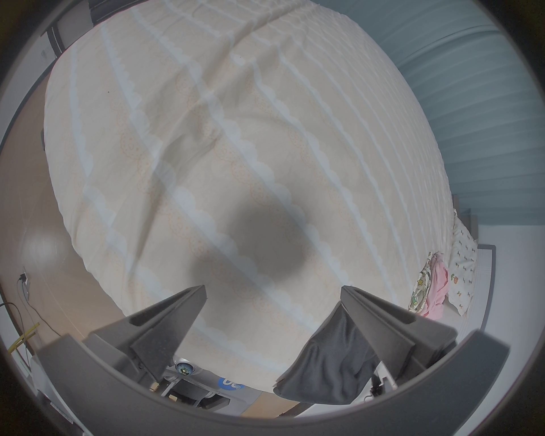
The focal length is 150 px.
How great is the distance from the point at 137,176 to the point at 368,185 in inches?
11.69

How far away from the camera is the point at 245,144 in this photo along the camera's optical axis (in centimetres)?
13.8

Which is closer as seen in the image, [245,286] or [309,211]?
[245,286]

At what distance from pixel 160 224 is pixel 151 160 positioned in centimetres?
5.8

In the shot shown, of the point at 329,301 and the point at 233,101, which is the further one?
the point at 329,301

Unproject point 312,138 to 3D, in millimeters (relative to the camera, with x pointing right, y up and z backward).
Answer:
(52, 101, -171)

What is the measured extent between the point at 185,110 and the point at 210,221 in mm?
113

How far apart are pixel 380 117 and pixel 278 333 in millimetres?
450

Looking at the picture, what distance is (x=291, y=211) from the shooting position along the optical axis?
159 mm

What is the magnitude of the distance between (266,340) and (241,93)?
288 mm

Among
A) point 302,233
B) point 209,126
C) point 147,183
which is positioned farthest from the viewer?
point 302,233

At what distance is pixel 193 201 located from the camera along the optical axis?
4.73 inches

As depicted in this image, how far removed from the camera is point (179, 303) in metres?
0.06

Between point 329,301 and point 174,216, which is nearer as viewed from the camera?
point 174,216

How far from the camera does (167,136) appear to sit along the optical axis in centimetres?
10.6

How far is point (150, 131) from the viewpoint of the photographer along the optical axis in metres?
0.10

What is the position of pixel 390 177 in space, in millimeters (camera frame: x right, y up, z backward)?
(237, 81, -240)

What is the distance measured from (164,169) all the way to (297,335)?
0.786 feet

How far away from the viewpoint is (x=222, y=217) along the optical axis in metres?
0.13

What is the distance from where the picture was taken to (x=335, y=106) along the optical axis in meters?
0.19

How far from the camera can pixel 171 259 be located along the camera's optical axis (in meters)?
0.11

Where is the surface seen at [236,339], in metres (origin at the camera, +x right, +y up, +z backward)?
(-0.039, -0.134, -0.131)

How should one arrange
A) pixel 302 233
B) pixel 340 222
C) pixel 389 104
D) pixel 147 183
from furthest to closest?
pixel 389 104
pixel 340 222
pixel 302 233
pixel 147 183
